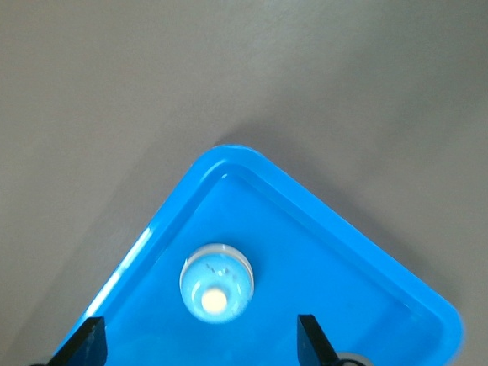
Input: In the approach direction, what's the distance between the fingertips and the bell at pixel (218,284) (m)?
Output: 0.08 m
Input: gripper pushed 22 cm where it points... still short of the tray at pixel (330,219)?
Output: no
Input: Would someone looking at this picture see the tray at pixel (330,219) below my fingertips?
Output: no
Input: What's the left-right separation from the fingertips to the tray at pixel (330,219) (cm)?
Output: right: 9 cm
